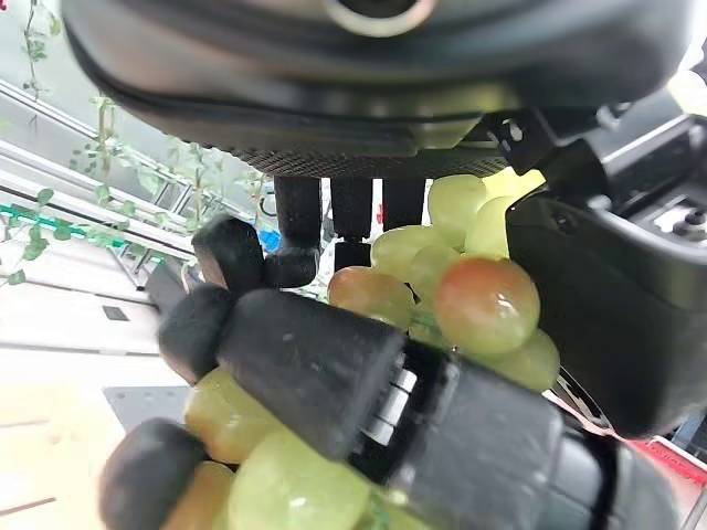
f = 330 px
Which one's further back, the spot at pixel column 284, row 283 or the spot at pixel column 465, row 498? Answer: spot at pixel column 284, row 283
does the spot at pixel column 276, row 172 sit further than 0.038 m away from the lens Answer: yes
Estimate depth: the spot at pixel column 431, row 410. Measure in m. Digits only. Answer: 0.067
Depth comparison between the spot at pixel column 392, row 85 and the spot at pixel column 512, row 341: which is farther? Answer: spot at pixel column 512, row 341
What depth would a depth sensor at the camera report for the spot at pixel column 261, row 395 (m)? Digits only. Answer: 0.076
